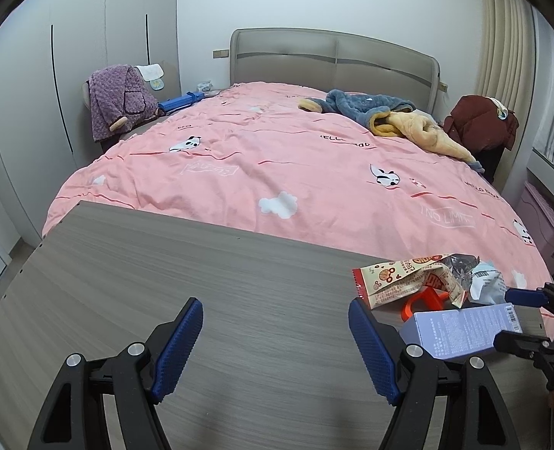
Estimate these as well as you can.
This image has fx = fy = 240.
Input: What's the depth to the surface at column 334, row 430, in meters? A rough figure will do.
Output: about 0.11 m
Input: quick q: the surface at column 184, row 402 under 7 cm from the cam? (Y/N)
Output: N
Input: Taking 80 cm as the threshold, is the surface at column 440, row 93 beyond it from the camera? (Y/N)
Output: Y
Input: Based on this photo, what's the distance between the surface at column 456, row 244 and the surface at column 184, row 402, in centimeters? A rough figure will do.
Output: about 48 cm
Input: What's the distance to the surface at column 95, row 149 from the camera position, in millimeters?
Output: about 1222 mm
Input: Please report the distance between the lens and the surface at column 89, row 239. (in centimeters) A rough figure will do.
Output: about 25 cm
